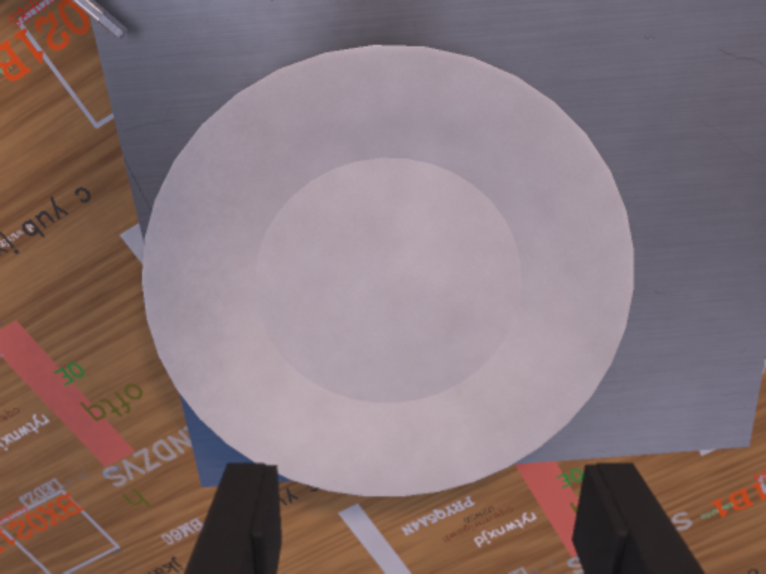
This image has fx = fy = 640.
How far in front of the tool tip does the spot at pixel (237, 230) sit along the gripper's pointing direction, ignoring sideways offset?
0.209 meters.
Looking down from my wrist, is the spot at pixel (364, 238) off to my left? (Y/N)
Y.
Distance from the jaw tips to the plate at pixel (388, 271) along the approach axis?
0.213 meters.
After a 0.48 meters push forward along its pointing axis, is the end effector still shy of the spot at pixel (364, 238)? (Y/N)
N.
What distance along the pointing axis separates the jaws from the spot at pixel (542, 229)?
0.208 meters.
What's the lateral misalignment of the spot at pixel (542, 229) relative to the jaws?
Right by 0.072 meters.
